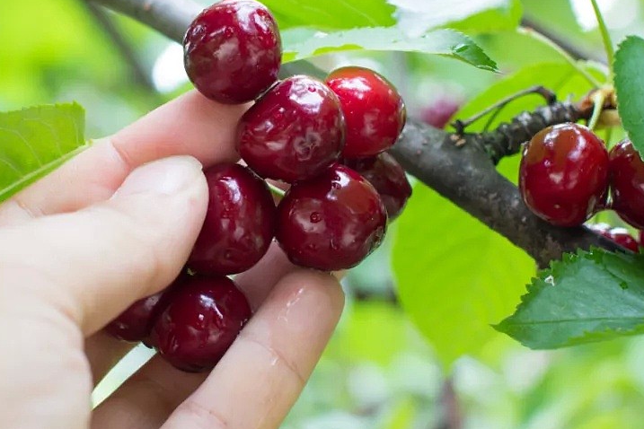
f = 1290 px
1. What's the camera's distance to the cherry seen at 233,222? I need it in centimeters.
24.5 cm or so.
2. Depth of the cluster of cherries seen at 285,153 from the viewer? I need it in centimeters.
Maybe 23.9 cm.
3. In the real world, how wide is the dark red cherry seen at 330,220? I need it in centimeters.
About 2.1 cm across.
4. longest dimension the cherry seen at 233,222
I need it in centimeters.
I'd put the cherry seen at 233,222 at 2.1 cm.
